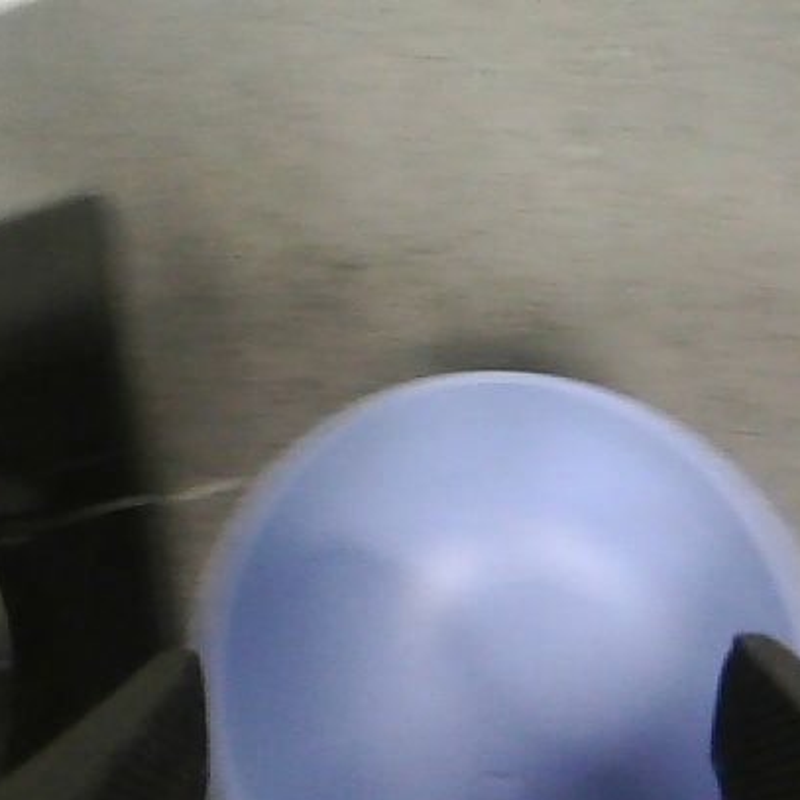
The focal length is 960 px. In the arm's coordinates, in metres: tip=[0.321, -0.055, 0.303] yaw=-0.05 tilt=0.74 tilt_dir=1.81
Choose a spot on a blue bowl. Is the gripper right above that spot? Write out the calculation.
Blue bowl: pixel (486, 590)
Spot straight below the gripper: (625, 759)
Offset right in the image ≈ -0.039 m
Offset up in the image ≈ 0.051 m
Image right, in the arm's axes = (cos(yaw), sin(yaw)) = (cos(-0.05), sin(-0.05)) = (0.999, -0.050)
Image up, in the arm's axes = (-sin(yaw), cos(yaw)) = (0.050, 0.999)
Move = offset right × image right + offset up × image up = -0.039 × (0.999, -0.050) + 0.051 × (0.050, 0.999) = (-0.036, 0.053) m
New position = tip + move = (0.321, -0.055) + (-0.036, 0.053) = (0.285, -0.002) m
Length of the move = √((-0.036)² + 0.053²) = 0.064 m
Lined up (within 0.02 m)? 0.064 ≥ 0.02, so no
